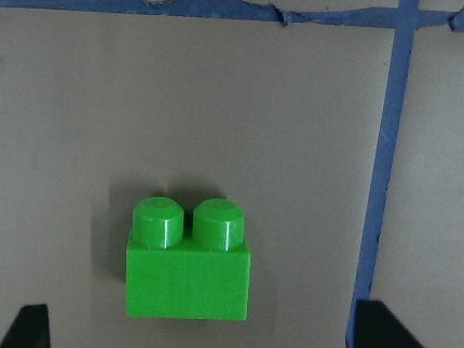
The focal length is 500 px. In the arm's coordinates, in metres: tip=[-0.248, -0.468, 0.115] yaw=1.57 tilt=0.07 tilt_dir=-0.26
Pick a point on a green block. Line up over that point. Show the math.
Green block: pixel (185, 274)
Going straight down, the gripper lands at: (188, 209)
Offset right in the picture ≈ -0.003 m
Offset up in the picture ≈ -0.029 m
Picture right, in the arm's axes = (cos(yaw), sin(yaw)) = (cos(1.57), sin(1.57)) = (0.001, 1.000)
Picture up, in the arm's axes = (-sin(yaw), cos(yaw)) = (-1.000, 0.001)
Move = offset right × picture right + offset up × picture up = -0.003 × (0.001, 1.000) + (-0.029) × (-1.000, 0.001) = (0.029, -0.003) m
Target = tip + move = (-0.248, -0.468) + (0.029, -0.003) = (-0.219, -0.471) m
Distance to move = √(0.029² + (-0.003)²) = 0.029 m
Already lined up (within 0.02 m)? 0.029 ≥ 0.02, so no
